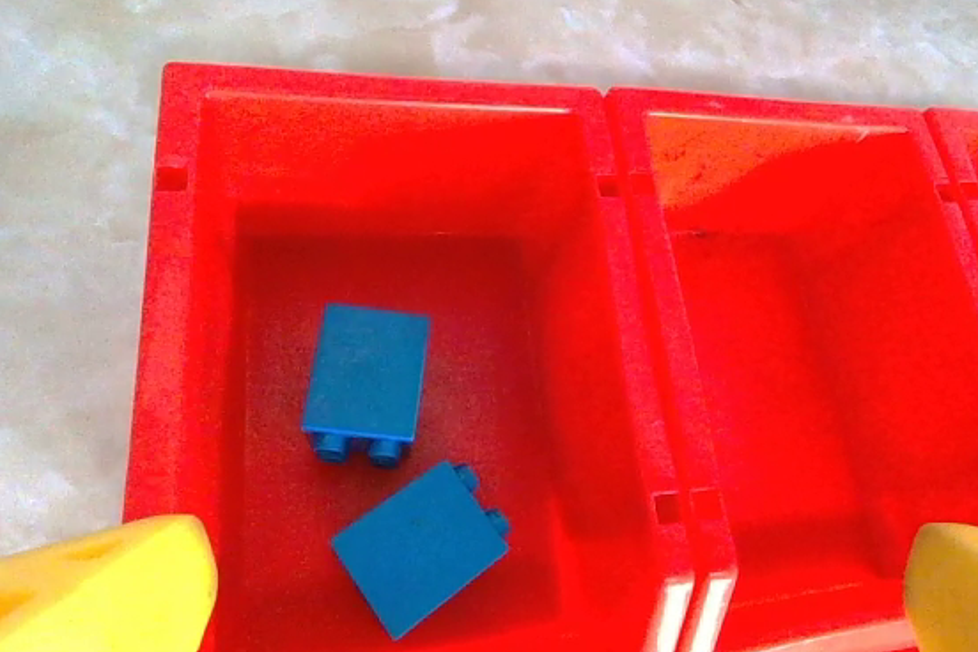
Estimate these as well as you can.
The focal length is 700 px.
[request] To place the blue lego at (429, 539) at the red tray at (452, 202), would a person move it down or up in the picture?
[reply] up
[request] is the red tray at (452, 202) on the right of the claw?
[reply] no
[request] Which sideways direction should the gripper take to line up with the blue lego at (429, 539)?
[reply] left
